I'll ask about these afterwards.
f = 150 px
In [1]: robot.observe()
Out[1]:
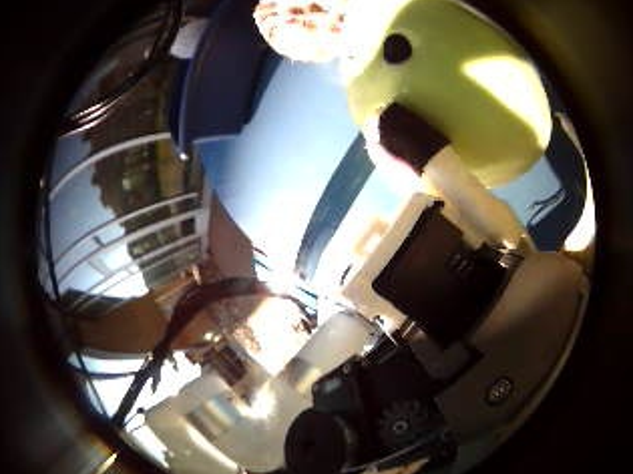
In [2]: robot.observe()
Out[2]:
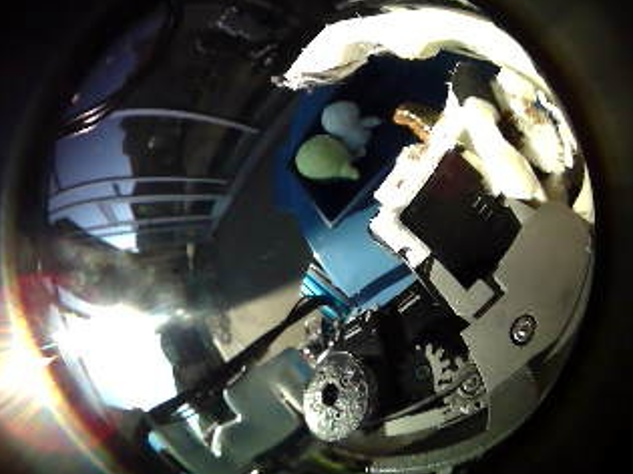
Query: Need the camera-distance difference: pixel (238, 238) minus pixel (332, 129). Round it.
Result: 241 centimeters
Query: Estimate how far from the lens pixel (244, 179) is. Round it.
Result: 227 centimeters
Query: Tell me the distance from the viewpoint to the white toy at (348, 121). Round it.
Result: 26 centimeters
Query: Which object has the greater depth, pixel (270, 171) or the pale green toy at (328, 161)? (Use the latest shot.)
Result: pixel (270, 171)
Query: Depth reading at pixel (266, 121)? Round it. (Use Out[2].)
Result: 146 centimeters
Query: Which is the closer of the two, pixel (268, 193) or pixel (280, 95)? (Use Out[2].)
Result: pixel (280, 95)
